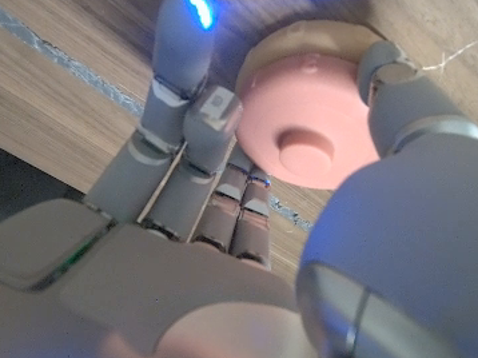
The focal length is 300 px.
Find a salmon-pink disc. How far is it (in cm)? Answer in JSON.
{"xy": [305, 136], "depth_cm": 13.4}
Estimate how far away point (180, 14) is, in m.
0.08
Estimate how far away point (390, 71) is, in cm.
9.3
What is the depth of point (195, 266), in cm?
6.9
